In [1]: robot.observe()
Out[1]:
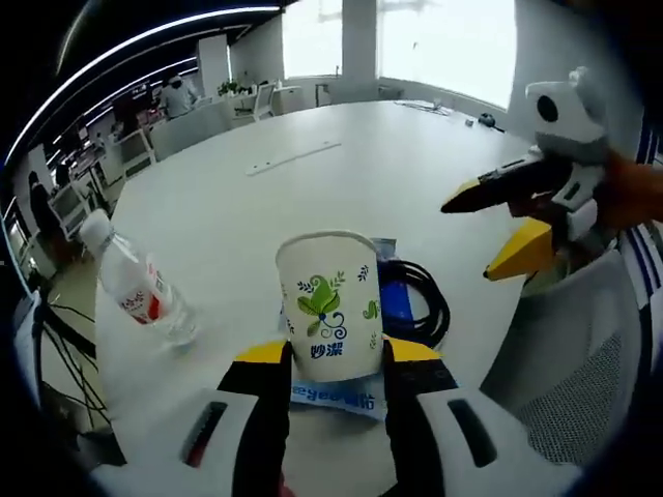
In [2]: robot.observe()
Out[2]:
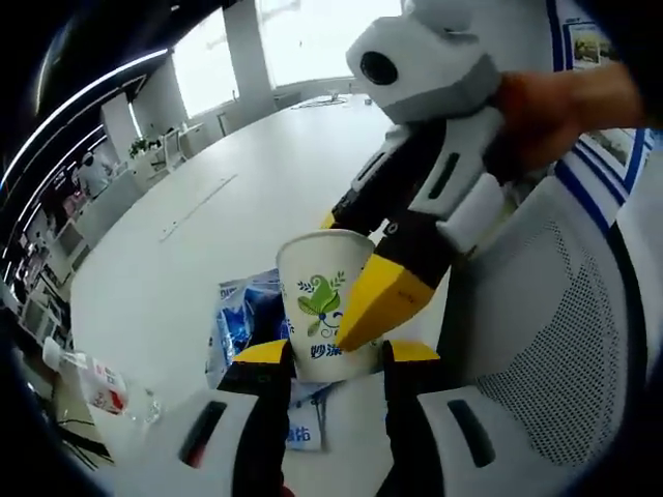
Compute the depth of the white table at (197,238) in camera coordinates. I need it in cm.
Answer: 37.6 centimeters.
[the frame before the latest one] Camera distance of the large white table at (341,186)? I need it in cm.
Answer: 41.6 centimeters.
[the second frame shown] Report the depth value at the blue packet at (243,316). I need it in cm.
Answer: 21.1 centimeters.
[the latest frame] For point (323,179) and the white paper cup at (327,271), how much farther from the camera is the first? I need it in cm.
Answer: 34.6 centimeters.
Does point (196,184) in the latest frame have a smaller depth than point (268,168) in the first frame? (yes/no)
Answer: No.
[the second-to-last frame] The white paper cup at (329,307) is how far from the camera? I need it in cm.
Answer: 10.3 centimeters.
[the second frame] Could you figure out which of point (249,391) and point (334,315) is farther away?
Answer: Point (334,315).
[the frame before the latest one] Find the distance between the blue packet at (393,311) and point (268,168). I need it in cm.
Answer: 43.8 centimeters.
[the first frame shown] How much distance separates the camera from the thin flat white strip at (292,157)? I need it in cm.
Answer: 52.4 centimeters.
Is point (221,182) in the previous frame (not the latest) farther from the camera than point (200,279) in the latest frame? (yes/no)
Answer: Yes.
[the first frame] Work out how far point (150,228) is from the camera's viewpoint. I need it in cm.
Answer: 34.7 centimeters.
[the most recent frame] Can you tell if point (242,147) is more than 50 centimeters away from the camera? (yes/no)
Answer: Yes.
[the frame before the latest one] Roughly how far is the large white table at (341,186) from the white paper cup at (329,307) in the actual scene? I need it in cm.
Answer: 34.6 centimeters.
